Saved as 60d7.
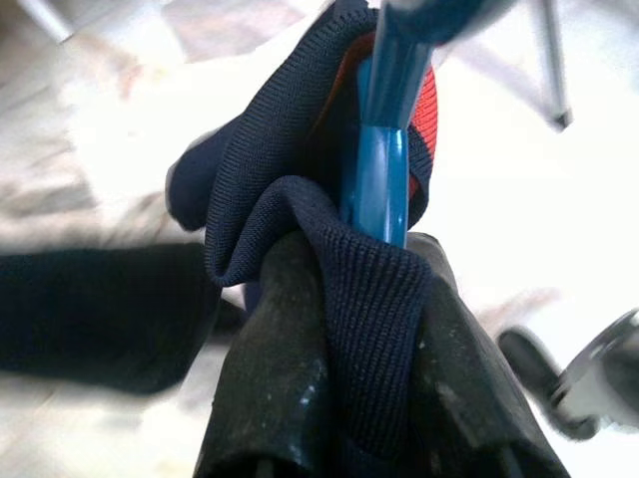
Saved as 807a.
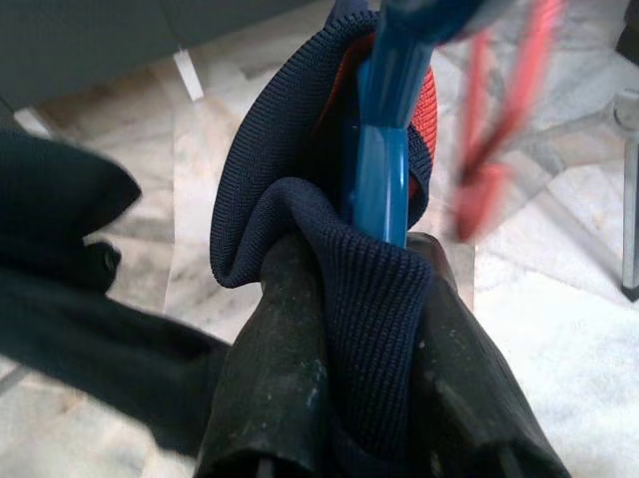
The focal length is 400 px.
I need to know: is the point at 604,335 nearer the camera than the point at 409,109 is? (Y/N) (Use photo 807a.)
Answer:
N
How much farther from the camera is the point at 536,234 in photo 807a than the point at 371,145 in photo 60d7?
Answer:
0.772m
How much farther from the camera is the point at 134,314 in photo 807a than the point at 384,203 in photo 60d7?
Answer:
0.137m
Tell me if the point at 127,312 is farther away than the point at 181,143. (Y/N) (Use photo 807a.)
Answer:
N
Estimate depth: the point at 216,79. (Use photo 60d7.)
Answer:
0.879m
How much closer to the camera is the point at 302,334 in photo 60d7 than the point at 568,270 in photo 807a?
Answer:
0.740m
